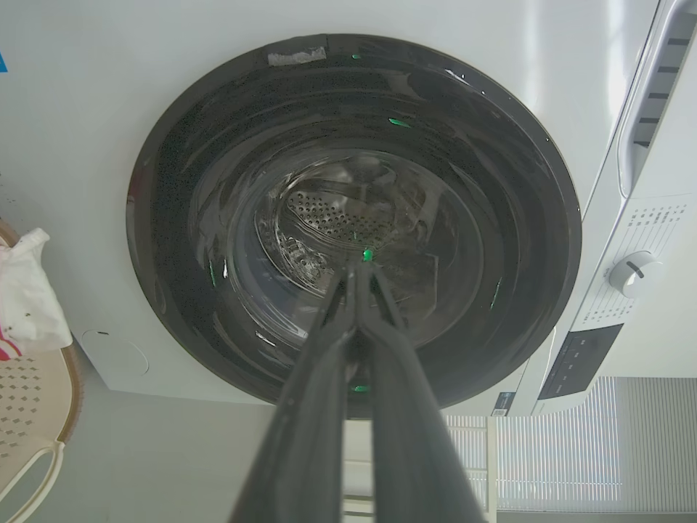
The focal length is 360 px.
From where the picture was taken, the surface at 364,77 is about 30.0 cm away.
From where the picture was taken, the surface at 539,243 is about 37.4 cm away.
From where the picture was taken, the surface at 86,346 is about 59.7 cm away.
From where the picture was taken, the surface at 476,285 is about 43.6 cm away.
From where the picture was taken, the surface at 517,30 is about 28.7 cm away.
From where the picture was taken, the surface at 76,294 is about 53.3 cm away.
